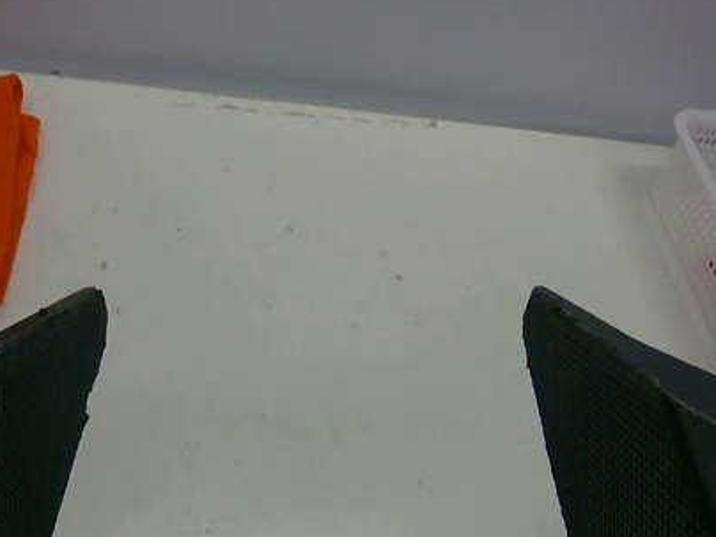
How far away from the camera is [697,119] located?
763 mm

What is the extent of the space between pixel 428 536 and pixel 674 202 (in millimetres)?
473

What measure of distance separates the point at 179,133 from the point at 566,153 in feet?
1.476

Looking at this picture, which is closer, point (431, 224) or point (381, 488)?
point (381, 488)

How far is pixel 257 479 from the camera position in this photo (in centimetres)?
50.0

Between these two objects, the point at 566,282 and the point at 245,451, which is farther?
the point at 566,282

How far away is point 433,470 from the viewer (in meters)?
0.548

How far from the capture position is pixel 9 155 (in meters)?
0.537

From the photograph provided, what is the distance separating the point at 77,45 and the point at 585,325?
2.060 ft

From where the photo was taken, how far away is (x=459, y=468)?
21.92 inches

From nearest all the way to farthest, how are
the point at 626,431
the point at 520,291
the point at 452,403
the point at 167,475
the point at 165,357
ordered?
the point at 626,431, the point at 167,475, the point at 165,357, the point at 452,403, the point at 520,291

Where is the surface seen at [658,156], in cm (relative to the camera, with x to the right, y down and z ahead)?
(38.2, -14.2, 87.4)

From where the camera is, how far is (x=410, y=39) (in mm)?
699

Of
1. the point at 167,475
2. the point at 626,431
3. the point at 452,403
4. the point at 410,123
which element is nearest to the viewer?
the point at 626,431

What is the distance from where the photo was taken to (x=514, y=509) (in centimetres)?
55.4

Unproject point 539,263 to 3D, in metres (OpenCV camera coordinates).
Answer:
(0.184, -0.006, 0.706)

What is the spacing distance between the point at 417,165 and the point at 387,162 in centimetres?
3.4

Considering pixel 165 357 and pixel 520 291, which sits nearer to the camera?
pixel 165 357

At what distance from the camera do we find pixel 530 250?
0.711 meters

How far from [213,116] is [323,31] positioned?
137mm

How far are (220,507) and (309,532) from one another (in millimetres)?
64

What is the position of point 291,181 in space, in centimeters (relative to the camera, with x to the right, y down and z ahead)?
(-6.3, -8.3, 65.4)

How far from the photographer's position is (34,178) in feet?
1.849
